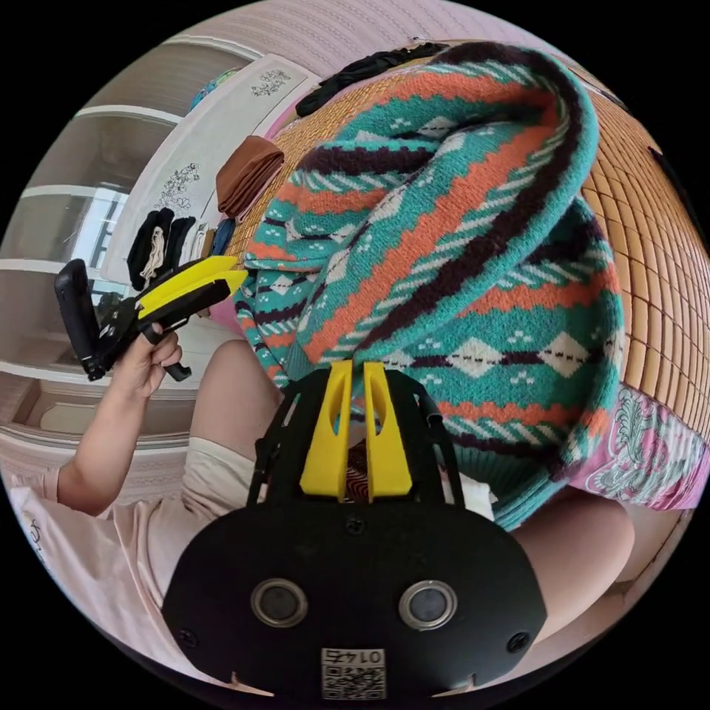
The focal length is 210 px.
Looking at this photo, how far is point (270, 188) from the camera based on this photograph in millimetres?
511

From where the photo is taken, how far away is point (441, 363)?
0.178 m

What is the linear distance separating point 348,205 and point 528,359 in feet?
0.787

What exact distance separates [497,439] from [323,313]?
227 mm

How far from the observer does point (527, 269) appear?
0.136m

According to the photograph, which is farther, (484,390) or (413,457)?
(484,390)

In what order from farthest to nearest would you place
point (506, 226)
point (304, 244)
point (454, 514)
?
point (304, 244), point (506, 226), point (454, 514)

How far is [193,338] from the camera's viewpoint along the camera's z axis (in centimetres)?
113.6

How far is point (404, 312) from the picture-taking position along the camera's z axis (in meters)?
0.180

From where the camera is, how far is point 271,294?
314mm

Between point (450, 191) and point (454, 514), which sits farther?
point (450, 191)

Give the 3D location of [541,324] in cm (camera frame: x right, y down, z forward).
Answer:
(15.5, -3.1, 13.1)

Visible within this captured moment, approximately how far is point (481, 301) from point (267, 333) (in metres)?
0.307

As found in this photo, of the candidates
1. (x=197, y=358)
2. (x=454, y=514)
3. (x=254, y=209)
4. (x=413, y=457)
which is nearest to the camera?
(x=454, y=514)

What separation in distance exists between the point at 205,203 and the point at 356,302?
4.161 feet

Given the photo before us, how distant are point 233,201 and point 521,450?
92.0 cm

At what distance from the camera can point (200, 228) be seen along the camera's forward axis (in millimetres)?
566

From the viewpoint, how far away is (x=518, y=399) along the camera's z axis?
0.143 m

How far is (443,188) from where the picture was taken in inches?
5.16

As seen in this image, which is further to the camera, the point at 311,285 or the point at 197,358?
the point at 197,358

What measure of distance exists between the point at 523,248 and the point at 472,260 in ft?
0.139

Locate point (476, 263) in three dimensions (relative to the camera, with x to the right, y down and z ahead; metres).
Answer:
(0.093, -0.076, 0.136)

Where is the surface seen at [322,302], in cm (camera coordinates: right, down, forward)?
(-4.1, -7.0, 23.9)
